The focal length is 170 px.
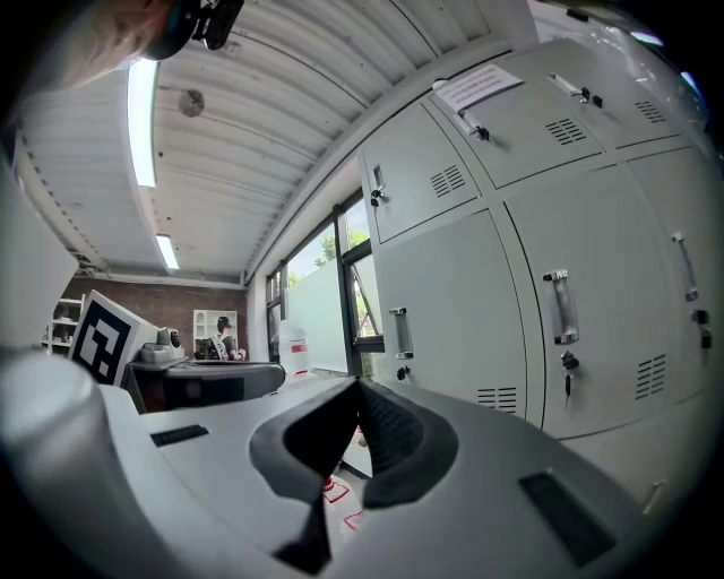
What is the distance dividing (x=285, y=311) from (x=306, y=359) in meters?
1.51

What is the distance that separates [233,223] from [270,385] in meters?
2.81

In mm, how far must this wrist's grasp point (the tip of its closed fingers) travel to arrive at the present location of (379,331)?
1486

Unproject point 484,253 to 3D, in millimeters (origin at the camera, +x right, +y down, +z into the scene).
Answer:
(214, -65, 259)

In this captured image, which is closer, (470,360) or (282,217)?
(470,360)

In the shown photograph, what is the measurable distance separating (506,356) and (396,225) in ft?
1.18

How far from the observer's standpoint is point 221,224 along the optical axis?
196.8 centimetres

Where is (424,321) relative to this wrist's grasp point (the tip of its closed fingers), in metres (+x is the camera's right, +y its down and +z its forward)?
(0.132, 0.009, 0.221)

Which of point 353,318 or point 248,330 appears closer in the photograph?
point 353,318

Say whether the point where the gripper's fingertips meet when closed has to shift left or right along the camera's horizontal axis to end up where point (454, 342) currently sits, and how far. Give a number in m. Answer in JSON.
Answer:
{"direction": "right", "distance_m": 0.174}

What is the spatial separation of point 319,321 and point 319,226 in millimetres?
1183

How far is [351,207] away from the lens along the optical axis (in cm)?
175.3

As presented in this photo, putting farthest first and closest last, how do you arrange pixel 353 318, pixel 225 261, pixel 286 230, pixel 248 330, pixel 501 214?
pixel 248 330 > pixel 225 261 > pixel 286 230 > pixel 353 318 > pixel 501 214

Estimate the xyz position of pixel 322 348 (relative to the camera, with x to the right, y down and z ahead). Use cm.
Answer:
(-44.7, 65.5, 184.6)

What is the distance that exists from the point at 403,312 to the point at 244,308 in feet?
13.51

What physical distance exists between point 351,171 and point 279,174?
2.675 feet

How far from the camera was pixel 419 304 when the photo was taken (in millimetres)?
341

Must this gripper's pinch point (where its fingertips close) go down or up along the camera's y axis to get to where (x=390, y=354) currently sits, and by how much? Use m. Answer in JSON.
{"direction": "down", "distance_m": 0.092}

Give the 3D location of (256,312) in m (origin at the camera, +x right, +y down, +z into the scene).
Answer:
(-2.062, 0.421, 2.987)

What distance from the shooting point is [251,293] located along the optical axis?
3219 mm

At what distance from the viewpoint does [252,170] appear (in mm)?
1378

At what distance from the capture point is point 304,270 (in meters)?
2.31

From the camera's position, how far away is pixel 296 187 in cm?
174.2

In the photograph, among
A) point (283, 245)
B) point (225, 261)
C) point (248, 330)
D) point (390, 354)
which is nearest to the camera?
point (390, 354)

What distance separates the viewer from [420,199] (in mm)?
359

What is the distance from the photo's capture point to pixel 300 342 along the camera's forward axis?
1.29m

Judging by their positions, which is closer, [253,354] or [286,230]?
[286,230]
